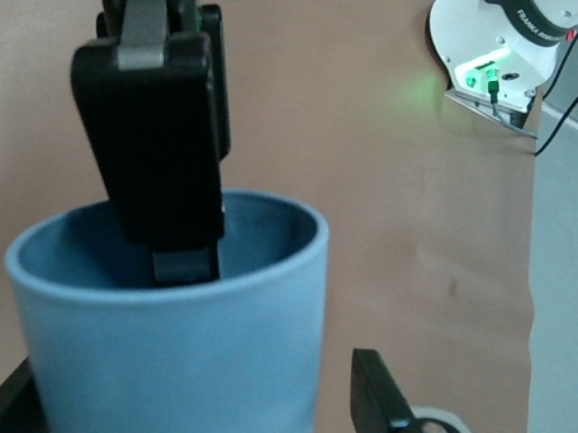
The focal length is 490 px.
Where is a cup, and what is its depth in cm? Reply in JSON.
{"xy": [180, 389], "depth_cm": 10.9}
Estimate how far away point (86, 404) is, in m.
0.112
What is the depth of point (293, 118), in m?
0.591
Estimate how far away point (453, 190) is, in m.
0.686
